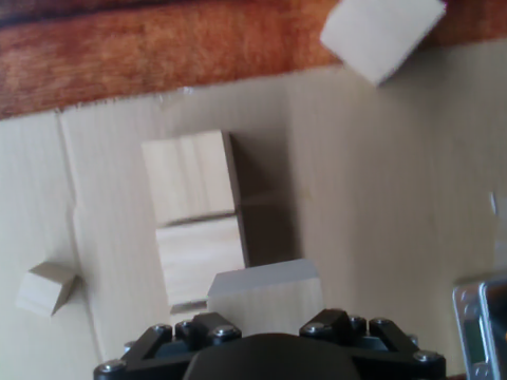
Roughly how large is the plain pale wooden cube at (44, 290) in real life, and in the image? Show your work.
Real size ≈ 4.1 cm
Opposite edges: (37, 312), (54, 263)
Size in pixels = √((54 - 37)² + (312 - 263)²) = 52 px
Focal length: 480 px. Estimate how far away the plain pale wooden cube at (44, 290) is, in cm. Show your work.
Depth = focal length × real size / size in pixels = 480 × 4.1 / 52 = 37.8 cm
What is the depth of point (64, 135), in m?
0.398
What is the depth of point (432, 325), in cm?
42.6
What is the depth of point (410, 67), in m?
0.400
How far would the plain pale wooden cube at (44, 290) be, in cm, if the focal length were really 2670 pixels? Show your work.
Depth = focal length × real size / size in pixels = 2670 × 4.1 / 52 = 210.5 cm
